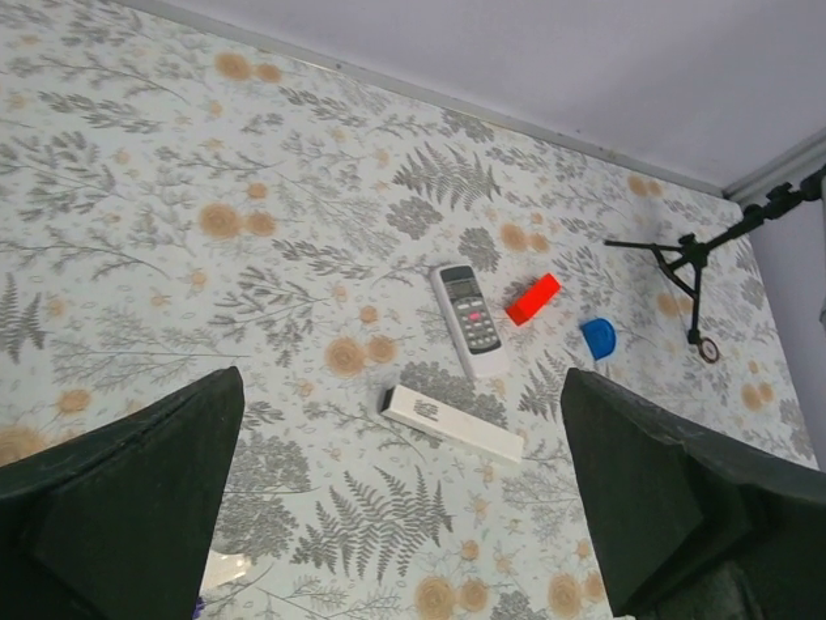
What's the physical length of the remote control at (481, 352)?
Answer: about 12.8 cm
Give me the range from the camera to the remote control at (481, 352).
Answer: about 61.0 cm
